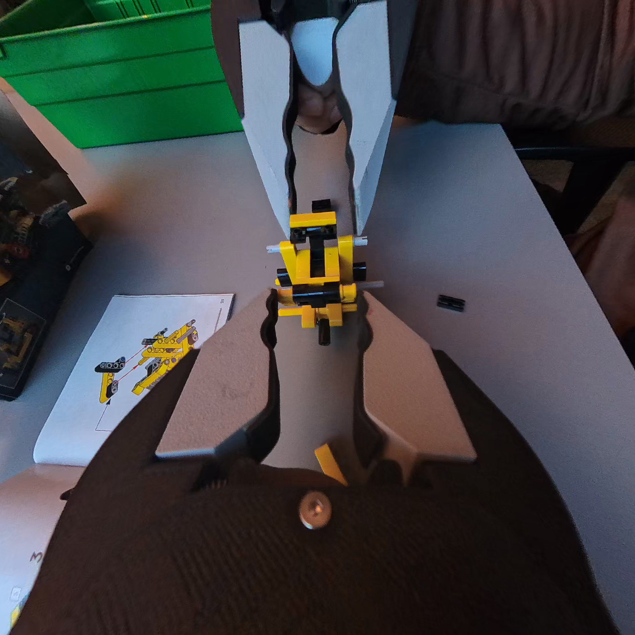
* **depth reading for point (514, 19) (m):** 0.213
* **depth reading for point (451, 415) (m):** 0.071
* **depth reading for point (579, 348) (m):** 0.162
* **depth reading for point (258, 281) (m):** 0.215
